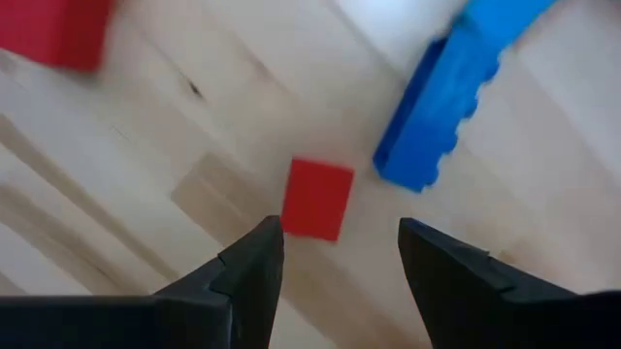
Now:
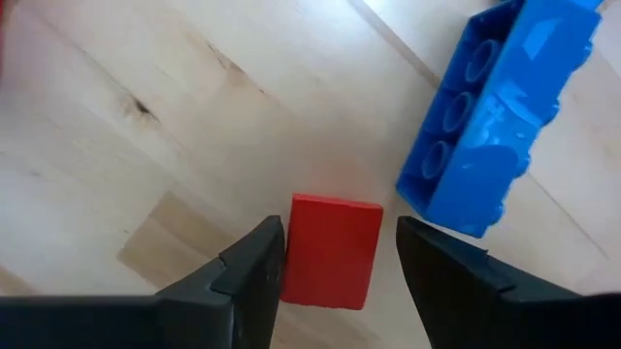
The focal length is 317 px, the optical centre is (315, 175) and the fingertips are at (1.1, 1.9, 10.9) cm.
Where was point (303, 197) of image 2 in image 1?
[301, 158]
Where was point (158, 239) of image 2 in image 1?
[199, 186]
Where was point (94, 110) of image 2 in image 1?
[161, 88]
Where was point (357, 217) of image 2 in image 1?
[336, 173]
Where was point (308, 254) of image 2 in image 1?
[302, 197]
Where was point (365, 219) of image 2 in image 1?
[342, 175]
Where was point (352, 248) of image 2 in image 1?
[332, 198]
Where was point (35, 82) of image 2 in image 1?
[124, 67]
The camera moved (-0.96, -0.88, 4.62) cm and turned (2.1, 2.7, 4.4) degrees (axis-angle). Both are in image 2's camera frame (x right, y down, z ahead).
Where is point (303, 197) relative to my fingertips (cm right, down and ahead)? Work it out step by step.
In image 1: (301, 158)
Lens distortion: small
Corrected for the turn = (301, 158) rotated by (-2.1, -2.7, -4.4) degrees = (285, 171)
Parallax in y = 171 - 197 = -26 px
Pixels from centre = 171 - 175 = -4 px
Depth = (focal length · move down - pixels from centre · move ahead) / parallax = (317 · (-0.88) - (-4) · 4.62) / (-26) = (-278.96 - (-18.48)) / (-26) = -260.48 / (-26) = 10.0 cm
Right of the camera = (x - centre x) · depth / focal length = (303 - 315) · 10.0 / 317 = -0.4 cm
Down from the camera = (y - centre y) · depth / focal length = (197 - 175) · 10.0 / 317 = 0.7 cm
Offset = (right, down, depth) - fingertips = (-0.4, 0.7, 10.0) - (1.1, 1.9, 10.9) = (-1.5, -1.2, -0.9) cm
Between the fingers? maybe
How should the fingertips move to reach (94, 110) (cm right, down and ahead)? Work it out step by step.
In image 1: (161, 88)
Lens distortion: small
Corrected for the turn = (161, 88) rotated by (-2.1, -2.7, -4.4) degrees = (138, 111)
Parallax in x = 138 - 94 = 44 px
Pixels from centre = 138 - 315 = -177 px
Depth = (focal length · move right - pixels from centre · move ahead) / parallax = (317 · (-0.96) - (-177) · 4.62) / 44 = (-304.32 - (-817.74)) / 44 = 513.42 / 44 = 11.7 cm
Right of the camera ≈ -8.3 cm
Down from the camera ≈ -2.5 cm
Offset = (right, down, depth) - fingertips = (-8.3, -2.5, 11.7) - (1.1, 1.9, 10.9) = (-9.4, -4.4, 0.8) cm
Between the fingers? no
